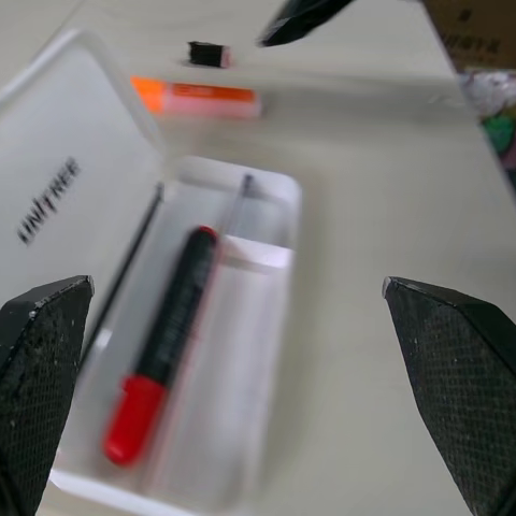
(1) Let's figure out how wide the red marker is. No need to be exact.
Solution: 17 mm
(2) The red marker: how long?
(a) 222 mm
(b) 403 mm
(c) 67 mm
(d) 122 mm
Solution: d
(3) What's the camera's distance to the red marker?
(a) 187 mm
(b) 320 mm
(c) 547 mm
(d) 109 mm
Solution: a
